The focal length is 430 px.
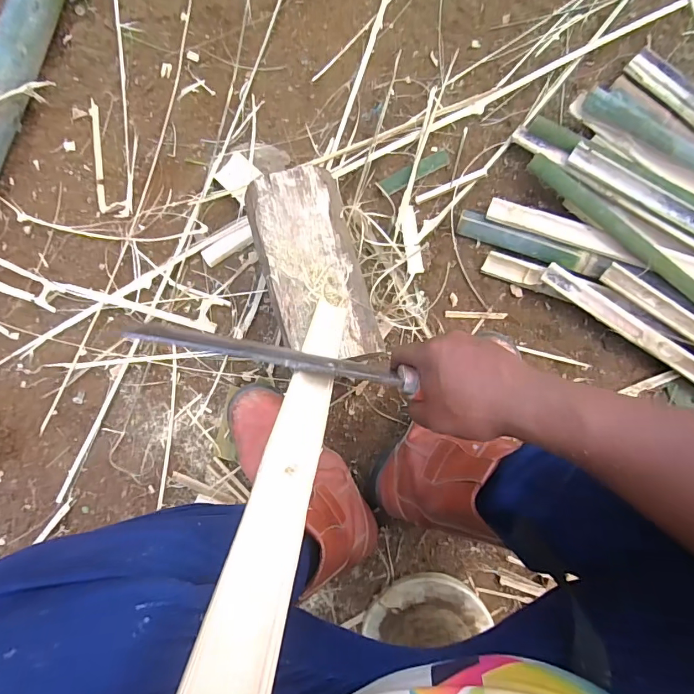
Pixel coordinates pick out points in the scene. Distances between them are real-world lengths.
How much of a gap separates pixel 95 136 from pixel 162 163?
0.137 metres

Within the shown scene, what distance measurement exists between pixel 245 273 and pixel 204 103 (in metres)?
0.304

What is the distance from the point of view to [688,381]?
0.623m

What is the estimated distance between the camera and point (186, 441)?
0.697m

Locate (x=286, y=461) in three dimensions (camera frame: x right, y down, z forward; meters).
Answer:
(-0.039, 0.072, 0.271)

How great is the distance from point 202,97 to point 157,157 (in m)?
0.128

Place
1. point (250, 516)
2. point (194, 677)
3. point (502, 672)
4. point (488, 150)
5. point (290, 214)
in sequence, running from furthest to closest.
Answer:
point (488, 150) → point (290, 214) → point (502, 672) → point (250, 516) → point (194, 677)

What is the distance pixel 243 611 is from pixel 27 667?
16.6 centimetres

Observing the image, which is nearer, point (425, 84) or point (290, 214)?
point (290, 214)

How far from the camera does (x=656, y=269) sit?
60.5cm

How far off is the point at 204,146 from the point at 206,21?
21.8cm

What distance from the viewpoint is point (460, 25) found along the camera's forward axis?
69.4 cm

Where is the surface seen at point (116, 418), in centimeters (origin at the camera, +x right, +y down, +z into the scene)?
(-38.4, 11.8, 70.2)

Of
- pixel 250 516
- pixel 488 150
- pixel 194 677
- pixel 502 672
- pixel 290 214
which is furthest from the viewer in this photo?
pixel 488 150

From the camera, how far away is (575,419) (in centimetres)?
29.8

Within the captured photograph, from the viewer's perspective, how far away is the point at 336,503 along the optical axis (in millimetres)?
527

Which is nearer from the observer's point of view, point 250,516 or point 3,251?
point 250,516

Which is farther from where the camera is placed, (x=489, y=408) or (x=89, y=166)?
(x=89, y=166)

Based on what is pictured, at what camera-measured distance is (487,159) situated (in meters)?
0.673

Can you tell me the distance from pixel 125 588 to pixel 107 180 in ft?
2.208

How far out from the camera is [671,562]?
34.4 centimetres

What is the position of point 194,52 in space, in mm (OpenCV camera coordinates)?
(-262, -504, 716)

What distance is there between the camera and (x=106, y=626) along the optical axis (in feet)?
0.905
